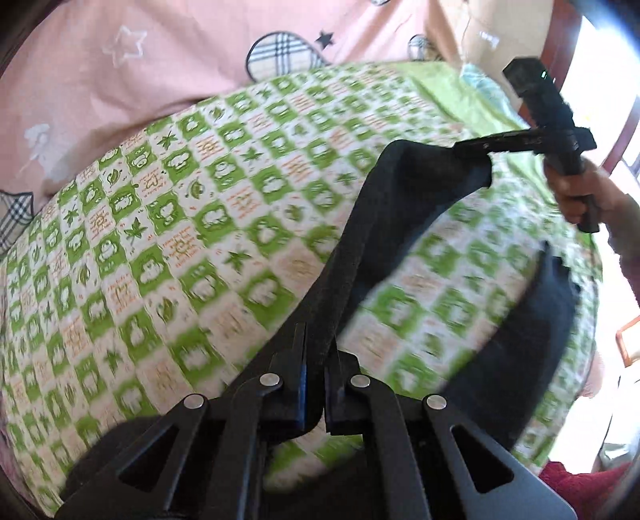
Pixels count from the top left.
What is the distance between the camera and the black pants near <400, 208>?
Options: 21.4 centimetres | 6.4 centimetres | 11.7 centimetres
21.4 centimetres
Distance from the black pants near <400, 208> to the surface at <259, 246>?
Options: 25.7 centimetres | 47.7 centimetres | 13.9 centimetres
13.9 centimetres
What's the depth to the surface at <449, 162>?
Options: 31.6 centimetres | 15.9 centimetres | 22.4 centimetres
22.4 centimetres
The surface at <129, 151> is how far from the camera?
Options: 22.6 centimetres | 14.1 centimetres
22.6 centimetres
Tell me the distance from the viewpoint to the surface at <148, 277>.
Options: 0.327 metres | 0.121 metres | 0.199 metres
0.199 metres
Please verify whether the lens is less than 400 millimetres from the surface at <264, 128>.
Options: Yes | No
Yes
